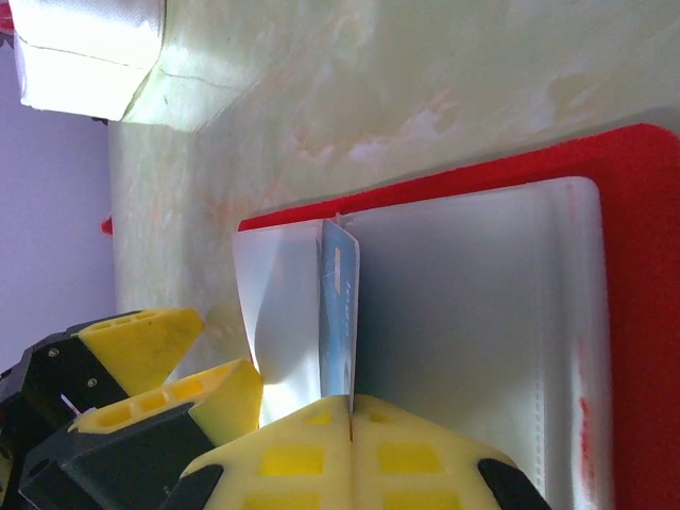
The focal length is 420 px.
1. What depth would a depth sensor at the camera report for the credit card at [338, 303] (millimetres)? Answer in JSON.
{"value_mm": 124}
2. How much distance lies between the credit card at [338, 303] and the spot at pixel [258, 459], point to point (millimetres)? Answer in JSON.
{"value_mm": 61}
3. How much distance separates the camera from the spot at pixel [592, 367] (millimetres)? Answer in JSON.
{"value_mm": 69}
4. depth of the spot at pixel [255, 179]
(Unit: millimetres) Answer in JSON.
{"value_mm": 186}
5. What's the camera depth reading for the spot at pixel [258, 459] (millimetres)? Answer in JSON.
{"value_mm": 67}
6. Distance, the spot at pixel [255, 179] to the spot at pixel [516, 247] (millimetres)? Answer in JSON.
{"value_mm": 132}
